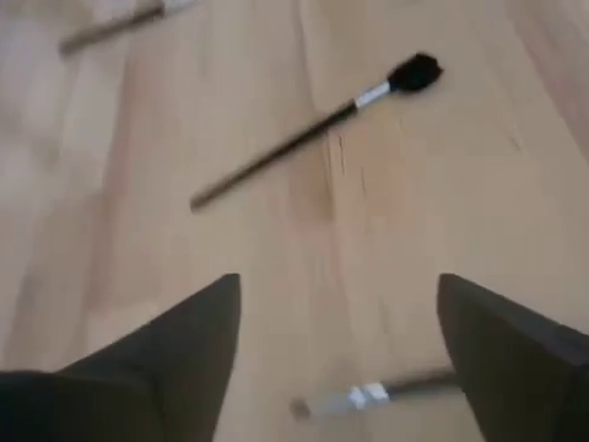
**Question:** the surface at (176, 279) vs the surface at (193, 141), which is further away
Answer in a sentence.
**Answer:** The surface at (193, 141) is farther.

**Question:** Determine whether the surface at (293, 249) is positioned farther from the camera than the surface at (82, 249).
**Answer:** no

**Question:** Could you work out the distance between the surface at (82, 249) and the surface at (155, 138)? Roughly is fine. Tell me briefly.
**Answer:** Estimated: 8 cm.

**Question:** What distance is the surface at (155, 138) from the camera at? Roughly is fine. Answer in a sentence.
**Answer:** The camera is 26 cm from the surface at (155, 138).

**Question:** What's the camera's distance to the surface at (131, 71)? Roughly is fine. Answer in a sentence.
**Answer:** The depth is 30 cm.

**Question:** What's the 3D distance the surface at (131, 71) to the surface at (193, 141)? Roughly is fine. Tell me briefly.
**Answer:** About 10 cm, straight-line.

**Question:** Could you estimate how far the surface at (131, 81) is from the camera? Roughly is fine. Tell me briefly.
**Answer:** Approximately 29 cm.

